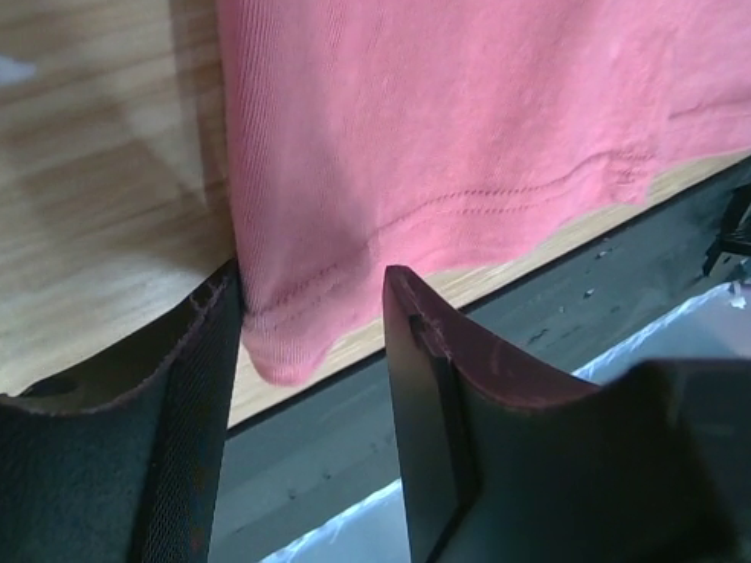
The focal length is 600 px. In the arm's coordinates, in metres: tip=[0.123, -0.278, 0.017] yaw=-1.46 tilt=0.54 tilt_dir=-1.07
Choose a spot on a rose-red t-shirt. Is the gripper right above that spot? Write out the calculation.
Rose-red t-shirt: pixel (480, 31)
Where the gripper would land: (309, 268)
Gap right in the picture ≈ 0.046 m
Gap up in the picture ≈ 0.052 m
Picture right, in the arm's axes = (cos(yaw), sin(yaw)) = (cos(-1.46), sin(-1.46)) = (0.111, -0.994)
Picture up, in the arm's axes = (-sin(yaw), cos(yaw)) = (0.994, 0.111)
Move = gap right × picture right + gap up × picture up = 0.046 × (0.111, -0.994) + 0.052 × (0.994, 0.111) = (0.057, -0.040) m
Target = tip + move = (0.123, -0.278) + (0.057, -0.040) = (0.180, -0.318) m
Distance to move = √(0.057² + (-0.040)²) = 0.070 m
Lined up (within 0.02 m)? 0.070 ≥ 0.02, so no
